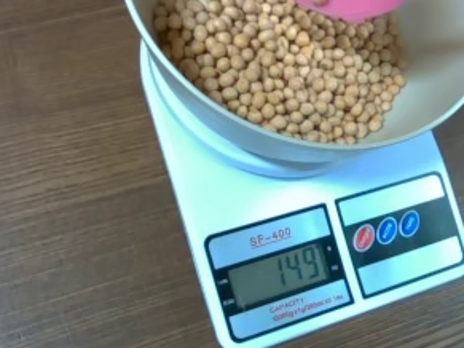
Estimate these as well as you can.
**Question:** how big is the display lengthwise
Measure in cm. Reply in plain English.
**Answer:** In the real world, the longest dimension of the display is about 5.0 cm.

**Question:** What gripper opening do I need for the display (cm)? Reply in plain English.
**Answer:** In reality, the display is 2.1 cm wide.

